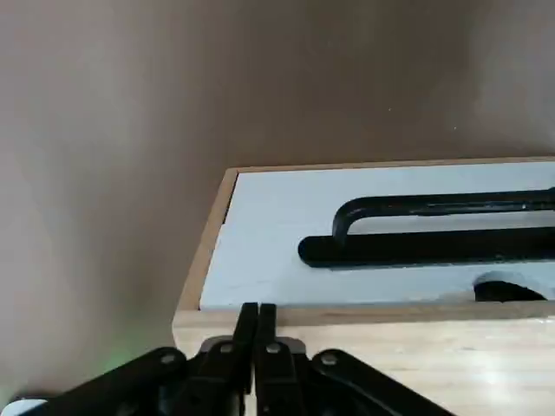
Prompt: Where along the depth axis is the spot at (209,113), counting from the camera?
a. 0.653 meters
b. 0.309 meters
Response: b

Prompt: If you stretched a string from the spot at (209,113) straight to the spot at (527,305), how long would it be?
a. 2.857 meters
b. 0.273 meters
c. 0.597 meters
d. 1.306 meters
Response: b

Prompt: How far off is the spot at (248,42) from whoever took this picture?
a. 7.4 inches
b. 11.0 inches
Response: b

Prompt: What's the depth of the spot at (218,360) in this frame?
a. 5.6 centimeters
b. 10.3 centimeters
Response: b

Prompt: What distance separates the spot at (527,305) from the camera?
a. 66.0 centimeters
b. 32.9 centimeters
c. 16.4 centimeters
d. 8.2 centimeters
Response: c

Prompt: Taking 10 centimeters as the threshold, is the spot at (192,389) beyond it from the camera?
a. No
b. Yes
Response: a

